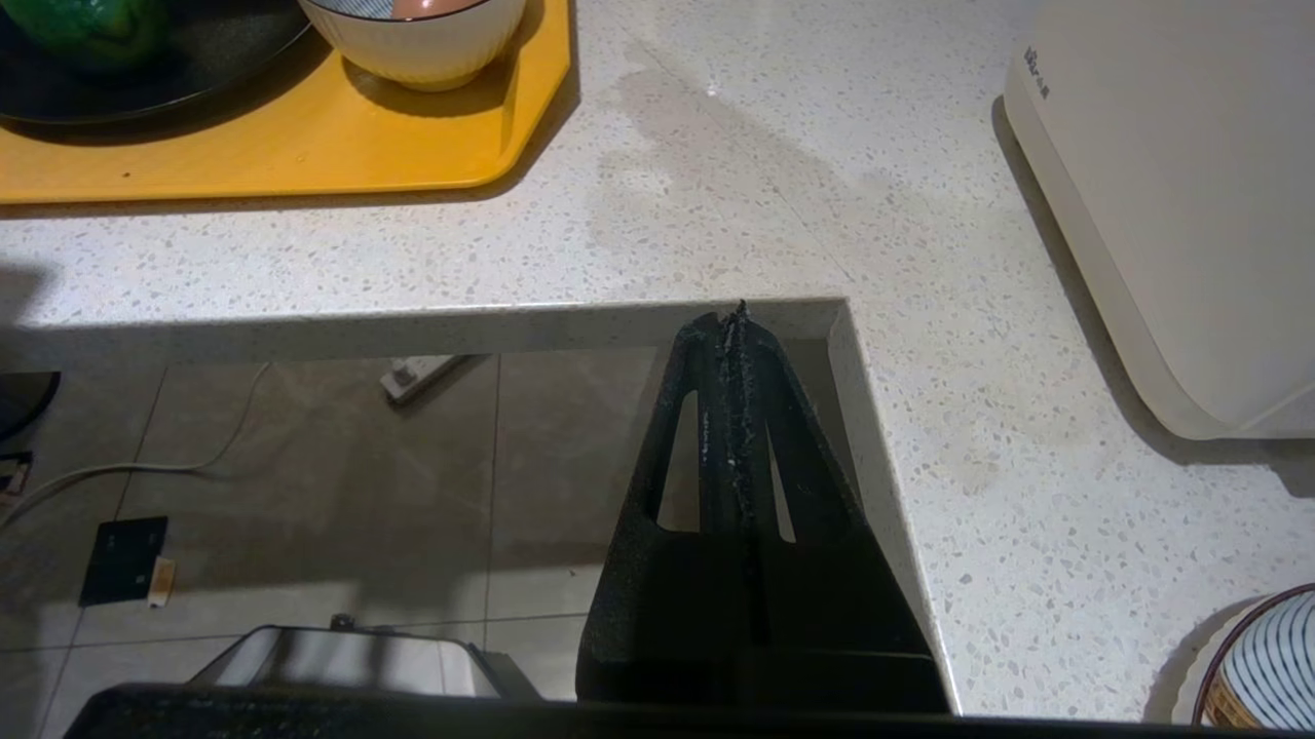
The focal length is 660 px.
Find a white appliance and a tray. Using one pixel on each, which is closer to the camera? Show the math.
White appliance: pixel (1162, 85), depth ≈ 24.5 cm
Tray: pixel (349, 134), depth ≈ 34.0 cm
Depths: 24.5 < 34.0
Closer to the camera: white appliance
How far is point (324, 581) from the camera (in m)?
1.168
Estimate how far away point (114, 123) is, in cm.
31.3
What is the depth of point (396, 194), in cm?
32.4
